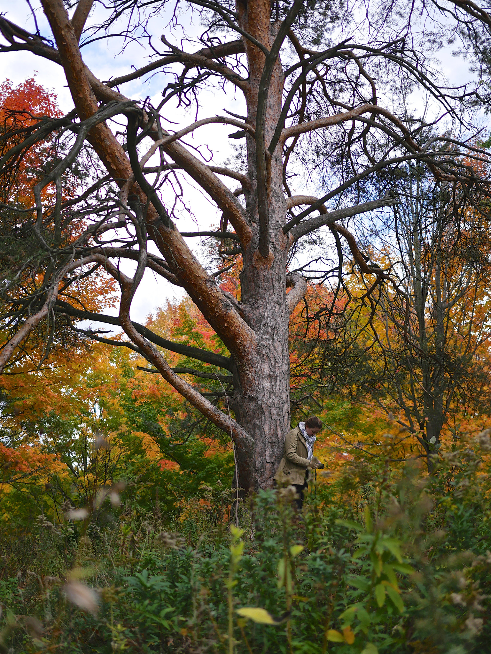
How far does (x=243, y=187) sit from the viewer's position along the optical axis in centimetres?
707

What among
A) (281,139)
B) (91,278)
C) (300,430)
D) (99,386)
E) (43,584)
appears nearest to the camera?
(43,584)

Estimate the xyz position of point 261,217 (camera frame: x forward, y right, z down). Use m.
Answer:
(5.69, 0.18, -1.23)

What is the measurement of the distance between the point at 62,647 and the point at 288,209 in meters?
6.49

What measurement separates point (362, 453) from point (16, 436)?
7950mm

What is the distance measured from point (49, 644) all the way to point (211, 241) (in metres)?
8.52

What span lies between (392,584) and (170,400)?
40.9 ft

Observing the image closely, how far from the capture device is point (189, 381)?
45.6 feet

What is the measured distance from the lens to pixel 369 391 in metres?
9.21

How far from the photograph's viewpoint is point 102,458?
20.1 ft

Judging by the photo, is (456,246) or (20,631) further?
(456,246)

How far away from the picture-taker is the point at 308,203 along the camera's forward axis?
25.9 ft

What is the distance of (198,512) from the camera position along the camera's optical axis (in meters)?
3.11

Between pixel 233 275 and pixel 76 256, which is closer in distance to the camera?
pixel 76 256

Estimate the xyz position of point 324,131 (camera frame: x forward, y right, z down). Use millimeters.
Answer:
(8883, 1387, -3451)

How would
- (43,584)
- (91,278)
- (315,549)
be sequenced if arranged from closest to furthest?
(315,549), (43,584), (91,278)

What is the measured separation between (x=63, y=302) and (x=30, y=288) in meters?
0.56

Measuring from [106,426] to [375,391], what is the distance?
24.0 feet

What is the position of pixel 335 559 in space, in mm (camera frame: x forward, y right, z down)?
(1604, 285, 740)

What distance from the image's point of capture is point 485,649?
1.50 metres

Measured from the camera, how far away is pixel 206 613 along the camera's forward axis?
5.53ft

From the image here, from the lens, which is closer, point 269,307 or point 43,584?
point 43,584

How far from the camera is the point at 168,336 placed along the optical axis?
34312 mm
